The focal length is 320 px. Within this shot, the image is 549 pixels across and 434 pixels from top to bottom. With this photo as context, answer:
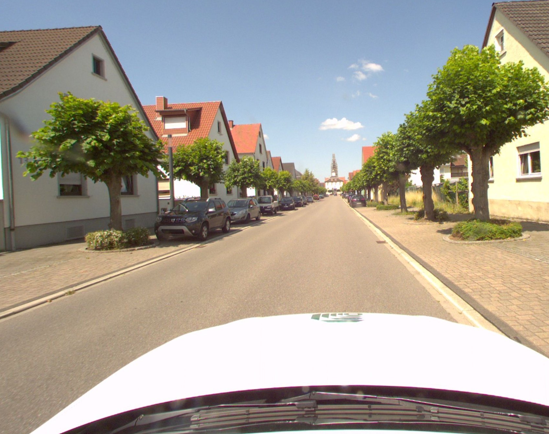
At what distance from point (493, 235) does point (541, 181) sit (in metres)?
4.74

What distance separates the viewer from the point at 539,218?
33.0 feet

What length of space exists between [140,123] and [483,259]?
34.5 ft

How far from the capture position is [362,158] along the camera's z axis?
76.0 m

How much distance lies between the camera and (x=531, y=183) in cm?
1036

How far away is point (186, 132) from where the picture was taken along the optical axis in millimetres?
27723

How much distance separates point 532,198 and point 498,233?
4.93m

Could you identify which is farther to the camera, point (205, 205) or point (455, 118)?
point (205, 205)

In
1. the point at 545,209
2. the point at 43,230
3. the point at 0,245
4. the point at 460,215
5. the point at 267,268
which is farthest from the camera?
the point at 460,215

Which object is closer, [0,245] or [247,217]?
[0,245]

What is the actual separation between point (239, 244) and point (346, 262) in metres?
5.05

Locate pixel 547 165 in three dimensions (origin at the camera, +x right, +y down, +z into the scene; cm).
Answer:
(960, -175, 944)

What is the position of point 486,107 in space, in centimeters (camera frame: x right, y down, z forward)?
(502, -255, 653)

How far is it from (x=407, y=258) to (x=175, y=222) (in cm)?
867

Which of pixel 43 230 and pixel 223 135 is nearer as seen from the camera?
pixel 43 230

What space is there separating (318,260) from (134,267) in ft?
15.0

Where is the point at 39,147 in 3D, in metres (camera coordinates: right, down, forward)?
(-6.93, -2.13, 10.95)

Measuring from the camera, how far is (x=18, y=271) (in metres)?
9.04

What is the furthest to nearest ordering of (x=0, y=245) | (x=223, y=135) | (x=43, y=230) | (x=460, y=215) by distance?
(x=223, y=135) > (x=460, y=215) > (x=43, y=230) > (x=0, y=245)

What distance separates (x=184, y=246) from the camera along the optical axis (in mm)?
12174

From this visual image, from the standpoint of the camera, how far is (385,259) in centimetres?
715

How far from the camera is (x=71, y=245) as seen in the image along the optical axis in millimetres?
13205

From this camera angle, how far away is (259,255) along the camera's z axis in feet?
28.5
